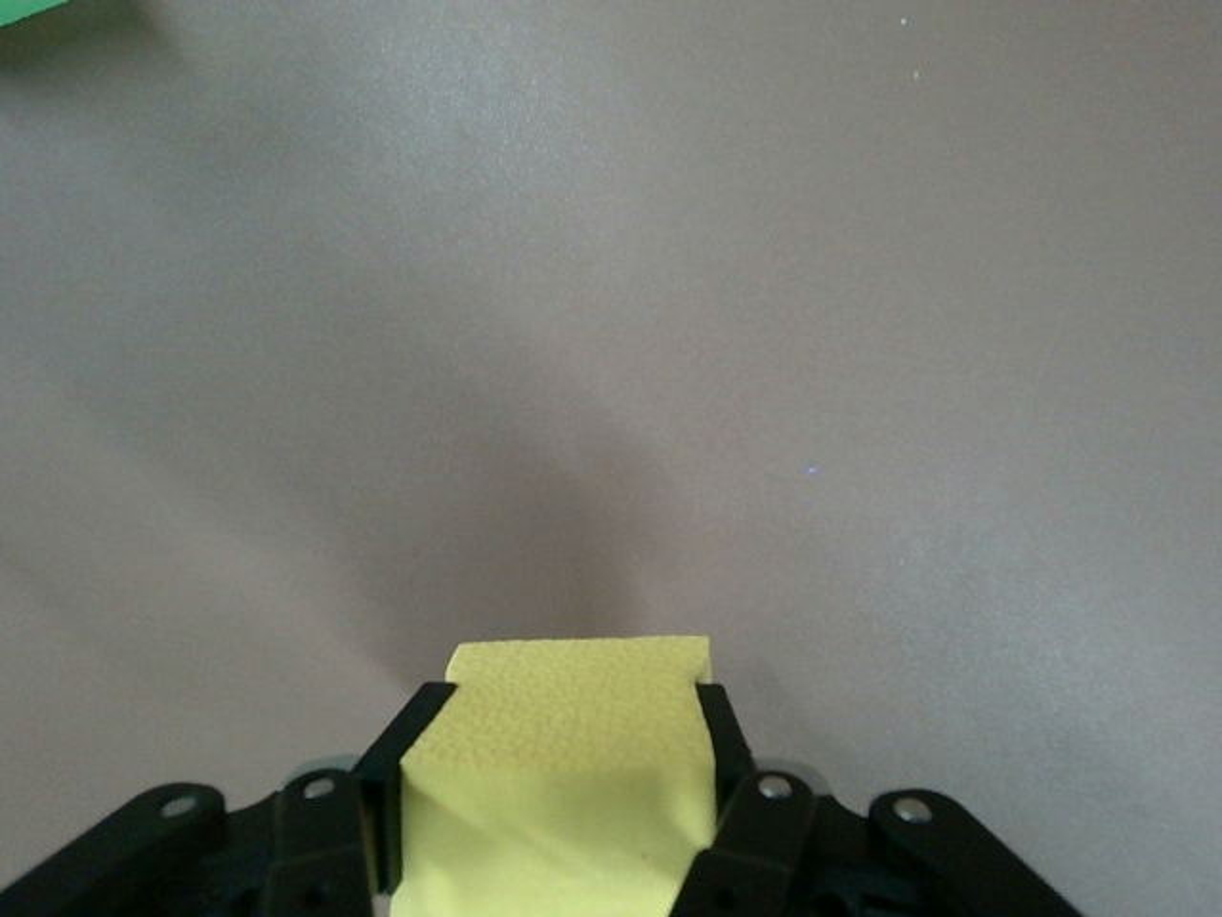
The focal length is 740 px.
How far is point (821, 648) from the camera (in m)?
0.226
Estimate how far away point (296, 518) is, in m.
0.235
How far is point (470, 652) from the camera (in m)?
0.164
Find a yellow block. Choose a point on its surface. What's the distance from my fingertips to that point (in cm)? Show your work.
Where the fingertips would meet: pixel (570, 746), depth ≈ 16.4 cm
Yellow block: pixel (558, 782), depth ≈ 12.7 cm
Forward = object depth - fingertip depth = 12.7 - 16.4 = -3.7 cm
Right of the fingertips ≈ 0.0 cm
Down from the fingertips ≈ -0.8 cm
Straight-line distance = √(forward² + right² + down²) = √((-3.7)² + 0.0² + (-0.8)²) = 3.8 cm
